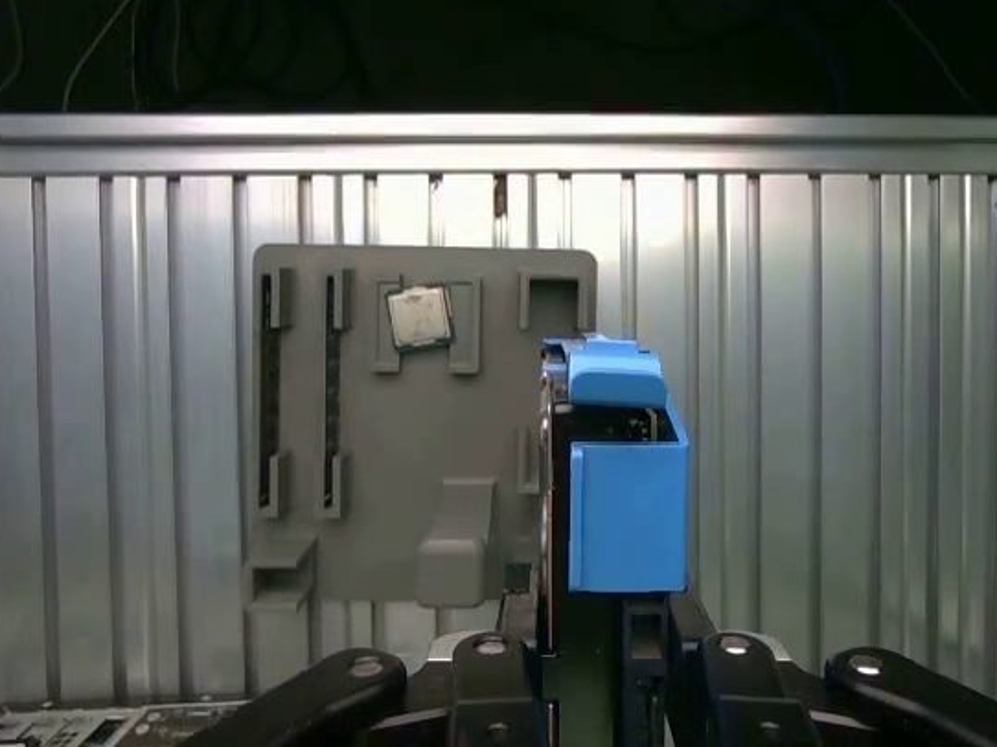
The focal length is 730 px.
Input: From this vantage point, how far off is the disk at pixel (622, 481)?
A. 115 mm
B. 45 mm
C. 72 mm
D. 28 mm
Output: A
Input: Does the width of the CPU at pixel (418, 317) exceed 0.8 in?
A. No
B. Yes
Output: B
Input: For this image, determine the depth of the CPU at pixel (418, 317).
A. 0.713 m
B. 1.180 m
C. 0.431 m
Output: C
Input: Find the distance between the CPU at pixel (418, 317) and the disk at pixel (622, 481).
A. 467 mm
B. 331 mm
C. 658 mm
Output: B
